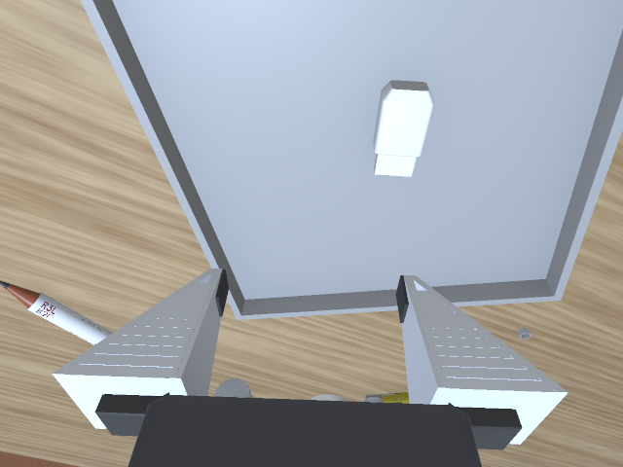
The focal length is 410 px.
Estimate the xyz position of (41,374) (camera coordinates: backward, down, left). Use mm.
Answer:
(-466, 161, 308)

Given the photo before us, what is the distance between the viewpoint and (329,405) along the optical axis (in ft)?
0.333

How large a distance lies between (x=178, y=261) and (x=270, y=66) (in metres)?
0.177

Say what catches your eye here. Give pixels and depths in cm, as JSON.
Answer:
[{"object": "marker", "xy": [58, 314], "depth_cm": 36.1}, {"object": "tray", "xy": [304, 133], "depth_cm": 24.0}, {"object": "plug", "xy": [401, 126], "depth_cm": 21.6}, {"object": "nut", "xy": [524, 333], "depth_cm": 35.5}]

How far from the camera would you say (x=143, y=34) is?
207 millimetres

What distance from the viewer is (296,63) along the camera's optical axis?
8.39 inches

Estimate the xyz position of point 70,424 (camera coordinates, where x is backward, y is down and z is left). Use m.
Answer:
(-0.560, 0.263, 0.331)

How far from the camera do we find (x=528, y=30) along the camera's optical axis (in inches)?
7.73

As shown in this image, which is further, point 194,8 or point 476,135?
point 476,135

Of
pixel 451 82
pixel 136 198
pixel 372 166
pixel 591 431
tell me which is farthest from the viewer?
pixel 591 431

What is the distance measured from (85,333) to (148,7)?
0.975 feet

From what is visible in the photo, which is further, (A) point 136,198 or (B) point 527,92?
(A) point 136,198

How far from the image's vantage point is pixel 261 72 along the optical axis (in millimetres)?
217

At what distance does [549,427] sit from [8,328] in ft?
1.986

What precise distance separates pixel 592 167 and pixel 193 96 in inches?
9.01

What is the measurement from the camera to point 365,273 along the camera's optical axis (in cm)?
31.8

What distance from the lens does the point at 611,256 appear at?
29.6cm

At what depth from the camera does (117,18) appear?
0.200m
